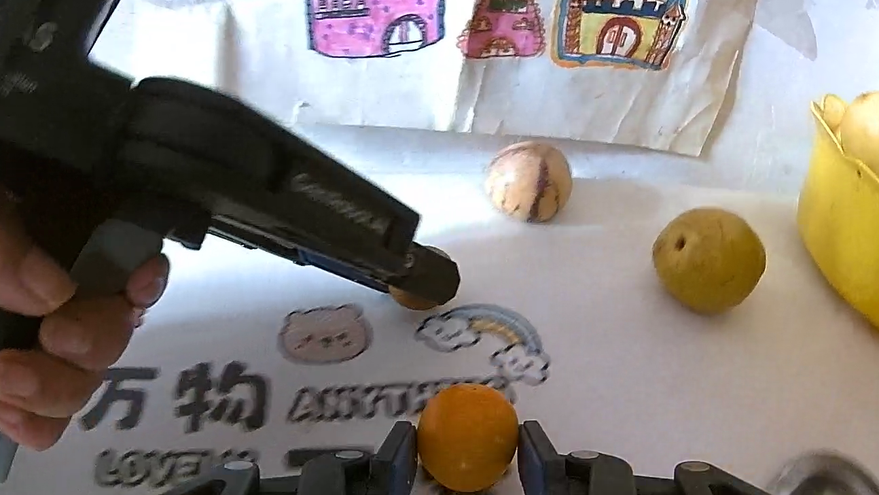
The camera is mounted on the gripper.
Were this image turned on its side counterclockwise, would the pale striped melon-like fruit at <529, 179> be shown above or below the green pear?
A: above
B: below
B
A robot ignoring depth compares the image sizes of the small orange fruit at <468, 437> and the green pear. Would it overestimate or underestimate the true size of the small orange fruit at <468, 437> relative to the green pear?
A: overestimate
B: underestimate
A
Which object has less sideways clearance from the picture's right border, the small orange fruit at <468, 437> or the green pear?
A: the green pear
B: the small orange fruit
A
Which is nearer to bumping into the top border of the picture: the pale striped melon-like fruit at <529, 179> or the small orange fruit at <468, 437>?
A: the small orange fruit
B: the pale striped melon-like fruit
B
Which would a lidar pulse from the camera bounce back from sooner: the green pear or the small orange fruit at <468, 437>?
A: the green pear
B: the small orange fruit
B
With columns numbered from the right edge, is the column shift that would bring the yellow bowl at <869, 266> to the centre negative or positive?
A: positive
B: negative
A
